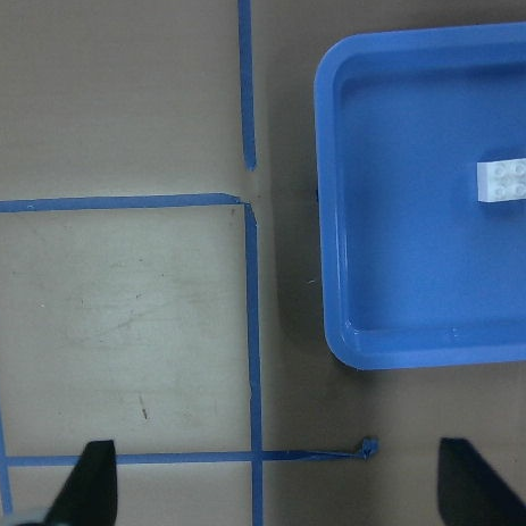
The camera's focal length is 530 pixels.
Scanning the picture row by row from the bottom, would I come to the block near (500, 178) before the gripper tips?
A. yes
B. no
B

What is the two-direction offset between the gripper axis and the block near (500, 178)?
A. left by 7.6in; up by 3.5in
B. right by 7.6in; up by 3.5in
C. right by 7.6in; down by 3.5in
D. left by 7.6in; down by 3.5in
B

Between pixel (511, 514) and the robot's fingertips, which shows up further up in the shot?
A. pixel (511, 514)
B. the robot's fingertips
B

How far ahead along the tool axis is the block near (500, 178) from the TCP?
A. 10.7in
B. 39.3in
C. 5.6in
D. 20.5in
A

